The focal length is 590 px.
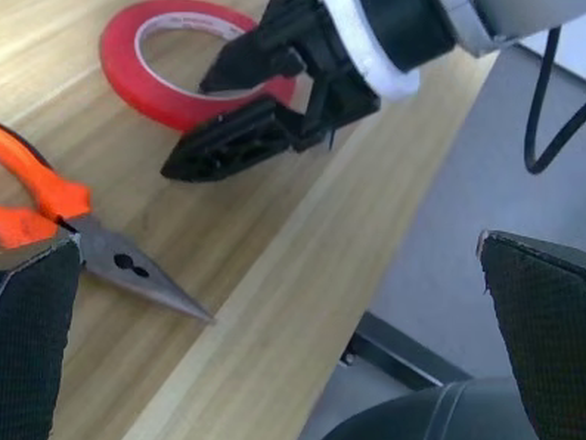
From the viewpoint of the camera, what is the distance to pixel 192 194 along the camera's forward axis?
29.0 centimetres

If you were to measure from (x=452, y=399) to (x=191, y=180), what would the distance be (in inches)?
8.37

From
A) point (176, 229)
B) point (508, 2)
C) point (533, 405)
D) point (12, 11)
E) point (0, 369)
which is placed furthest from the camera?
point (12, 11)

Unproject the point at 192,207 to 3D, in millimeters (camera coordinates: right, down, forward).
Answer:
(-50, -6, 285)

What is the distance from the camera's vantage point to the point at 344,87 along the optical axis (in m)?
0.250

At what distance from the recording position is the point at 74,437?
0.667ft

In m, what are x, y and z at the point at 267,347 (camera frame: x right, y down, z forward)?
(-0.011, 0.055, 0.254)

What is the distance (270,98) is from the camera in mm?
254

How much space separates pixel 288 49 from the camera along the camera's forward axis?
25.9cm

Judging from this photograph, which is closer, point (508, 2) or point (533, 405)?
point (533, 405)

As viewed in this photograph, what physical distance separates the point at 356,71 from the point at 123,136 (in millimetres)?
128

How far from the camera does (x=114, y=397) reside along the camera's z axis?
217mm

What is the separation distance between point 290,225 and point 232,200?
0.106 ft

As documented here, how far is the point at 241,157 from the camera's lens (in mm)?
272

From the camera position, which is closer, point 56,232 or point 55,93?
point 56,232

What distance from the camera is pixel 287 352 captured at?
25.5cm

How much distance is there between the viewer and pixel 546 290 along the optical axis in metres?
0.089

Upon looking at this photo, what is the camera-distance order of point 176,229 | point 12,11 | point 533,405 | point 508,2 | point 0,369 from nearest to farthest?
point 0,369 → point 533,405 → point 508,2 → point 176,229 → point 12,11

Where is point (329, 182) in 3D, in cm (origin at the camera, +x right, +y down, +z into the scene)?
(2.0, -2.1, 33.2)

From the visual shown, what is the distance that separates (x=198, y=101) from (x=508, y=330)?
9.52 inches

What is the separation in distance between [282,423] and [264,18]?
174 mm

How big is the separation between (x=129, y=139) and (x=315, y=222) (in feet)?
0.349

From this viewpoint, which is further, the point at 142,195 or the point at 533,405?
the point at 142,195
